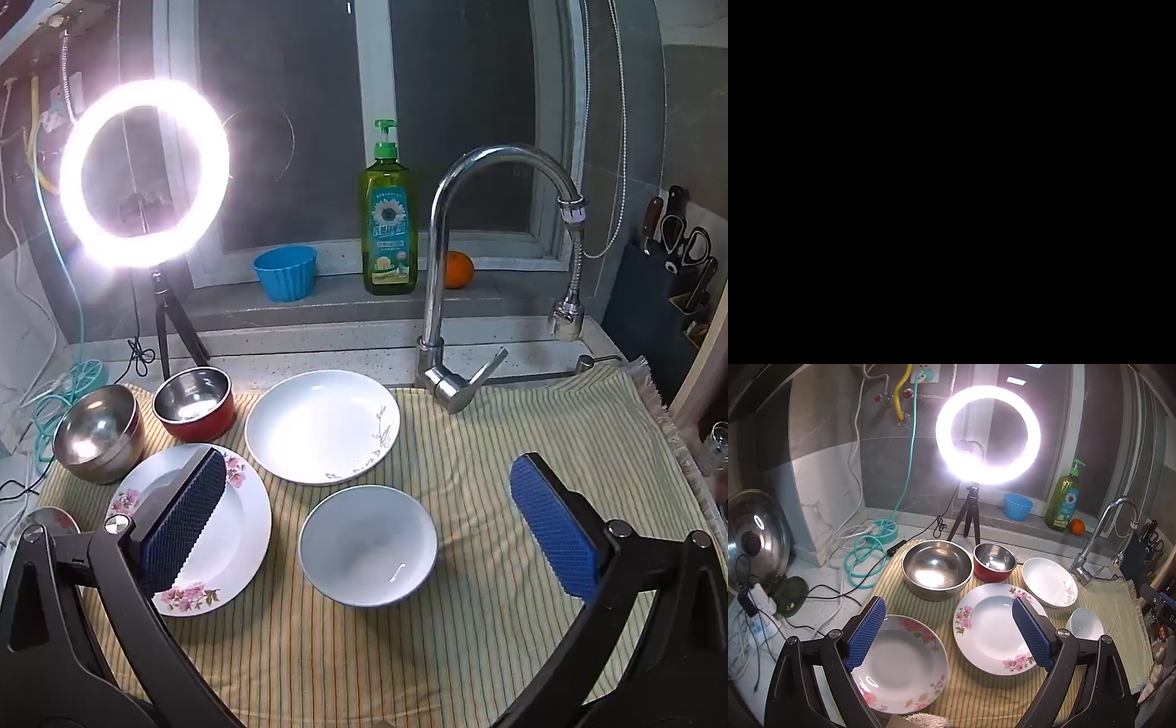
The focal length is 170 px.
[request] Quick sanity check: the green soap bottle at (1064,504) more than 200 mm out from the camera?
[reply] Yes
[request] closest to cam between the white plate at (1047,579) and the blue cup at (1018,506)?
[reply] white plate
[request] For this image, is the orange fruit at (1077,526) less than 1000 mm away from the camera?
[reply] Yes
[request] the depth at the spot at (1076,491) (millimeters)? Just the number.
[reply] 448
